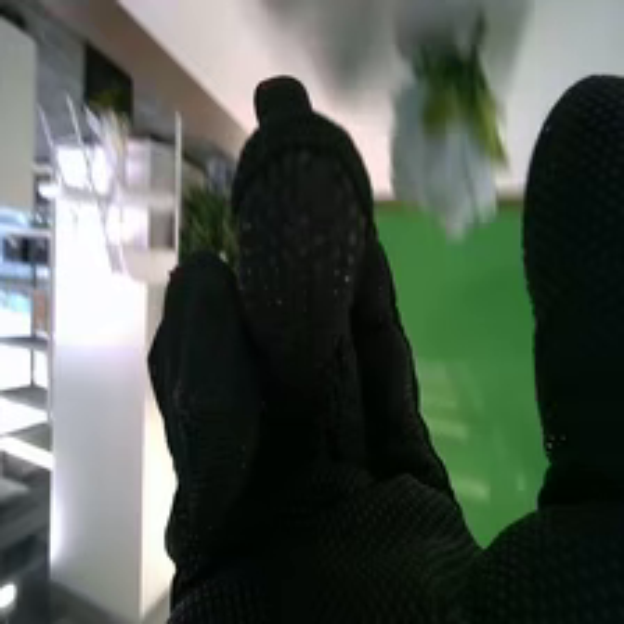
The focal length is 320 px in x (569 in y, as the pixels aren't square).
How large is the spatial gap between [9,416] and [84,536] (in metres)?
1.284

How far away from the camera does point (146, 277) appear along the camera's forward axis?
2.408m

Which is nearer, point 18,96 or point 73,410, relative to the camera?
point 18,96

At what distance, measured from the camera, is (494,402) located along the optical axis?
1017 mm

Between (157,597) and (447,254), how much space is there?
107.54 inches

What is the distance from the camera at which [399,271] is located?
3.791ft

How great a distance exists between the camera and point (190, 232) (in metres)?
2.690

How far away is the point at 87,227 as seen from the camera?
255.0cm

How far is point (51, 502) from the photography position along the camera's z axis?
2.640m

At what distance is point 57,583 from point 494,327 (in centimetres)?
342.9

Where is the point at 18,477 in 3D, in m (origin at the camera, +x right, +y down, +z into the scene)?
(-2.755, 0.878, 2.901)

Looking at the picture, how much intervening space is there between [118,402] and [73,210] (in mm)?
952

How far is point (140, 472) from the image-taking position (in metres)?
2.468

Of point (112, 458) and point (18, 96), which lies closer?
point (18, 96)

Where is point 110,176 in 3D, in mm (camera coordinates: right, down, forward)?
(-1571, -573, 2392)

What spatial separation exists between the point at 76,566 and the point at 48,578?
0.307 metres

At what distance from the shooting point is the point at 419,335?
113.1cm

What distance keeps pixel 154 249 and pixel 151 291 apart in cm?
21.8

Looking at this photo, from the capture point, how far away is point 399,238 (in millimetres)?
1155

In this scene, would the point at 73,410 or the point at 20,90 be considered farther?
the point at 73,410

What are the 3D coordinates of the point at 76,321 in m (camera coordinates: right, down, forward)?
(-1.976, 0.056, 2.585)
